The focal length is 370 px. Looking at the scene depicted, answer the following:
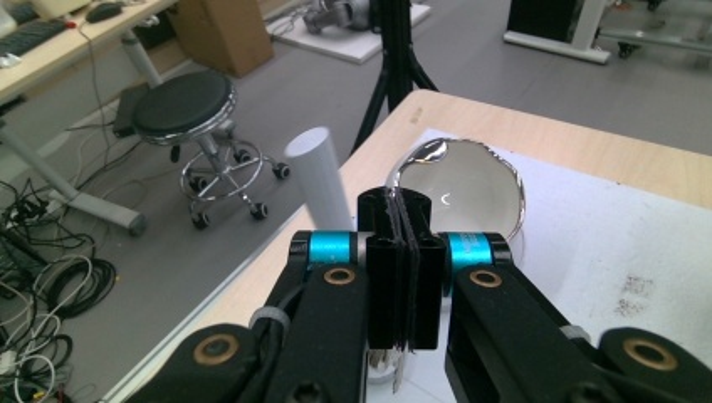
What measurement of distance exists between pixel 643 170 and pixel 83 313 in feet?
4.954

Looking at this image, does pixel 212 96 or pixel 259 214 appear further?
pixel 259 214

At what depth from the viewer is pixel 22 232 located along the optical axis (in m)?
1.445

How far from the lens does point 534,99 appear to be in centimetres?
159.4

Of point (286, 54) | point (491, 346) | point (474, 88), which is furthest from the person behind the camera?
point (286, 54)

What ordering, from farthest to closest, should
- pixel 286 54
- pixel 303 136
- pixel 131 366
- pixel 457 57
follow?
1. pixel 286 54
2. pixel 457 57
3. pixel 131 366
4. pixel 303 136

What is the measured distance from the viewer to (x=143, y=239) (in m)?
1.361

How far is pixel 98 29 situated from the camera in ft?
3.492

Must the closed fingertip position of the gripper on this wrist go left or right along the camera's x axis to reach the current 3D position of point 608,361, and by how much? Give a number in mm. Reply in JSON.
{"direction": "right", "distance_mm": 29}

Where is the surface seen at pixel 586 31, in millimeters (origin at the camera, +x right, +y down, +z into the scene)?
(1063, -786, 1666)

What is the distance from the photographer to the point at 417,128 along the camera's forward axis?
1.917 ft

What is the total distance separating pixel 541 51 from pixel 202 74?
162.3cm

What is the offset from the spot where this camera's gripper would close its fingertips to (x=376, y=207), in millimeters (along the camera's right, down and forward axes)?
(-3, -6, -5)

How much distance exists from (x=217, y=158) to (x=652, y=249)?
1235mm

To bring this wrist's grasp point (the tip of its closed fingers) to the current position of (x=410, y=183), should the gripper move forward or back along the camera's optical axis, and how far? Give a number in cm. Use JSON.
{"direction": "forward", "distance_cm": 23.1}

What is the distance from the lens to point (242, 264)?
1226 mm

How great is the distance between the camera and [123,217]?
135.1 centimetres

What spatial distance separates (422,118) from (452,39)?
1697 mm

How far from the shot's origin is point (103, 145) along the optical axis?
1819mm

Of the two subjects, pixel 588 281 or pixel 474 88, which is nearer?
pixel 588 281

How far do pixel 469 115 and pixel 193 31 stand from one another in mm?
1991

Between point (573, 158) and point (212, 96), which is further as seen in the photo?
point (212, 96)

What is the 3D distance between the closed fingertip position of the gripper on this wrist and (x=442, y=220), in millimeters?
292

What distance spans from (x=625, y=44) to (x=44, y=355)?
2.568 meters

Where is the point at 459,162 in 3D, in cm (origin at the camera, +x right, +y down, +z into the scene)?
(10.6, -4.1, 37.7)

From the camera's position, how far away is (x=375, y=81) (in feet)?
6.093

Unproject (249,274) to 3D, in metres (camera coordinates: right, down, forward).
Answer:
(-0.130, 0.089, 0.443)
